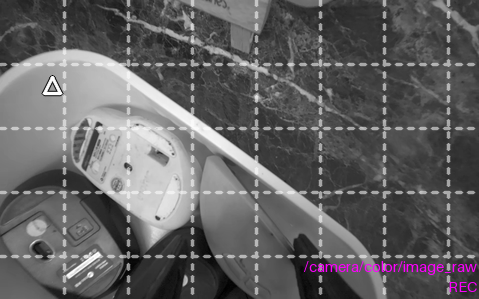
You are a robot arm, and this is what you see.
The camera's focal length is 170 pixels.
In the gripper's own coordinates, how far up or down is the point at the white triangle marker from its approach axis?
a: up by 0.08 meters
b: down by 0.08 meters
a
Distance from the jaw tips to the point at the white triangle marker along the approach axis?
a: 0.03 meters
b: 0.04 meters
b
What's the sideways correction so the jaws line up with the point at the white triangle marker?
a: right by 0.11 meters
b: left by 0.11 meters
b
